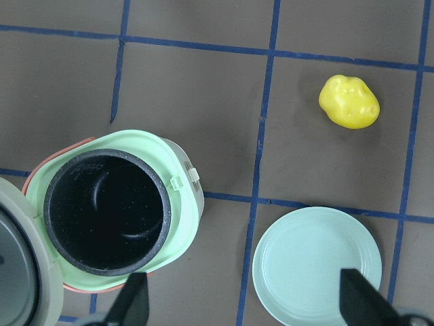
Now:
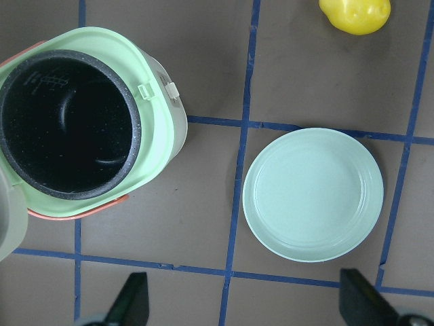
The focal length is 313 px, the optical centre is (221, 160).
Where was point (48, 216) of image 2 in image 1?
[81, 290]
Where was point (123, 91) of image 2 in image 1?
[158, 184]
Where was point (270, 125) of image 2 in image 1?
[277, 202]
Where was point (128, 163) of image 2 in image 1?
[158, 245]
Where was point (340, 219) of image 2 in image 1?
hidden
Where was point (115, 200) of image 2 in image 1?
hidden
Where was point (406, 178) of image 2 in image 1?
[402, 252]
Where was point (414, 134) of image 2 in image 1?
[406, 213]
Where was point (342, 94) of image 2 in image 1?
[341, 176]
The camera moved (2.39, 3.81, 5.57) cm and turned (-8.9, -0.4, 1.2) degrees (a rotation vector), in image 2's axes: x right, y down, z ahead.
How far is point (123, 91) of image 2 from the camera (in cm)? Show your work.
In image 1: (158, 184)
Lens distortion: small
Without the rotation = (158, 184) rotated by (8.9, 0.4, -1.2) degrees = (160, 137)
Disparity in y = 137 - 91 = 46 px
Pixels from centre = 137 - 160 = -23 px
Depth = (focal length * move down - pixels from centre * move ahead) / disparity = (313 * 3.81 - (-23) * 5.57) / 46 = (1192.53 - (-128.11)) / 46 = 1320.64 / 46 = 28.7 cm
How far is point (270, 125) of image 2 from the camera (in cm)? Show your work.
In image 1: (277, 202)
Lens distortion: small
Without the rotation = (277, 202) rotated by (8.9, 0.4, -1.2) degrees = (279, 152)
Disparity in y = 152 - 125 = 27 px
Pixels from centre = 152 - 160 = -8 px
Depth = (focal length * move down - pixels from centre * move ahead) / disparity = (313 * 3.81 - (-8) * 5.57) / 27 = (1192.53 - (-44.56)) / 27 = 1237.09 / 27 = 45.8 cm
